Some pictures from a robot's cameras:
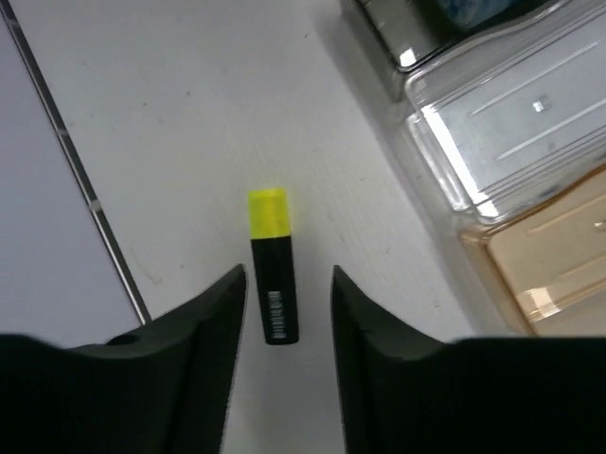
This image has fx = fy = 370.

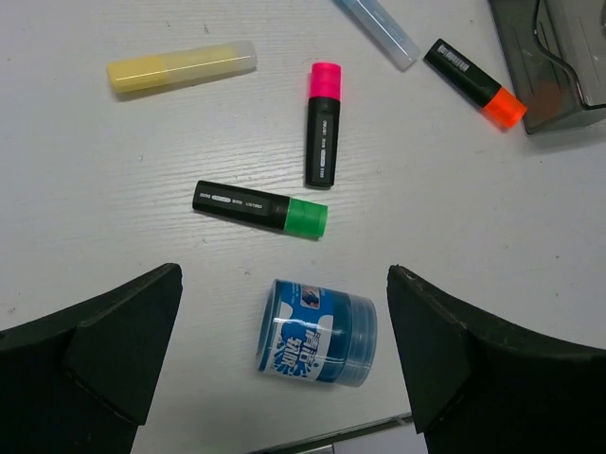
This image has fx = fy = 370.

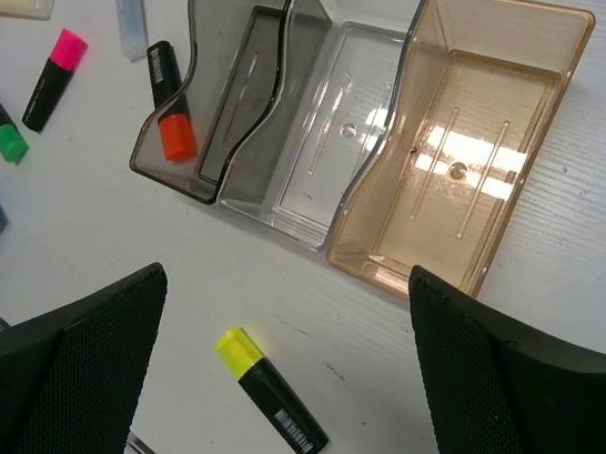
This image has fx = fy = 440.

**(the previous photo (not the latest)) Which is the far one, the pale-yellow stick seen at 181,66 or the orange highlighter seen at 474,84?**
orange highlighter

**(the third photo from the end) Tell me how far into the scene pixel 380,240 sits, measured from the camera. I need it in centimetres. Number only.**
24.5

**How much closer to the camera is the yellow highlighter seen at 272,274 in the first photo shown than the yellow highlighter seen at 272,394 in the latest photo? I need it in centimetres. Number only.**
6.2

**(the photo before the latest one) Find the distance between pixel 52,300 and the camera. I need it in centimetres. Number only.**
26.9

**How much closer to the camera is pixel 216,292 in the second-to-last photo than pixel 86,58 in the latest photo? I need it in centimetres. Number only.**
14.0

